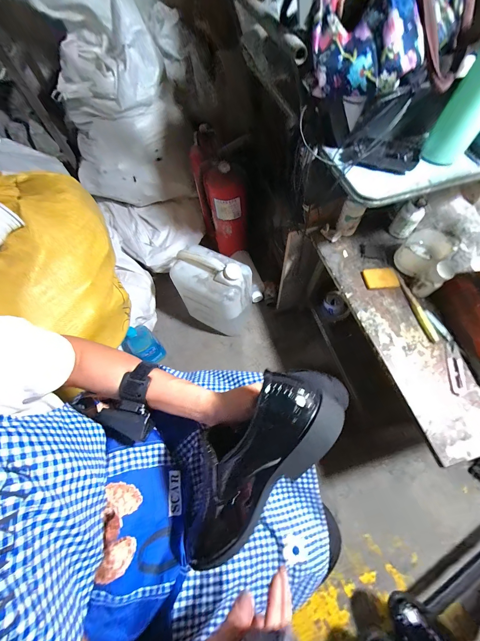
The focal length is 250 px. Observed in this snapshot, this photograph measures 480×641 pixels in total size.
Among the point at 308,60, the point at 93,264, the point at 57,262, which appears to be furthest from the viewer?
the point at 93,264

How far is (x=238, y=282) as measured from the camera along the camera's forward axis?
2.280 ft

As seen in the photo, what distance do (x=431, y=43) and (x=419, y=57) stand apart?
0.129 ft

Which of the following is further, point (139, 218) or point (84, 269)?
point (139, 218)

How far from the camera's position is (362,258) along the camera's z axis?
594 millimetres

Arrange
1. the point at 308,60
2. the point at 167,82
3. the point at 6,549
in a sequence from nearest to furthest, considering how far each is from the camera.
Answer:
the point at 6,549 → the point at 308,60 → the point at 167,82

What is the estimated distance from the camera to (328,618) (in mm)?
617

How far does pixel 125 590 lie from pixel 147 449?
150mm

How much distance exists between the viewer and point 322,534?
1.319 feet

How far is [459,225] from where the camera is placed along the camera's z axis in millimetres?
557

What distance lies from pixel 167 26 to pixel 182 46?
0.272 ft

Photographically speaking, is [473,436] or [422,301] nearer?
[473,436]

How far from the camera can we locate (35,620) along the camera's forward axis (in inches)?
6.52

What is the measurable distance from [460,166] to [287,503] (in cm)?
66.9

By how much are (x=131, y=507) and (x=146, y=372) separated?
0.168m

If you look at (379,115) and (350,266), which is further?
(350,266)

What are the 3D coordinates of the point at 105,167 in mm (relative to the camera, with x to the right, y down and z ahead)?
(-466, -531, 855)

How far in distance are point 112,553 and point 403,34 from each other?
2.355ft

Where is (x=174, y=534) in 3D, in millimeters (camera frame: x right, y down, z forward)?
(-89, 292, 336)

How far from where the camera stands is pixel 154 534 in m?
0.325

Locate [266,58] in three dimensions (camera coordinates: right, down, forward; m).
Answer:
(0.051, -0.498, 0.469)

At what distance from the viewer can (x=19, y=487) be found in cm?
18.1

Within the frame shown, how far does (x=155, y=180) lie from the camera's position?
913 millimetres
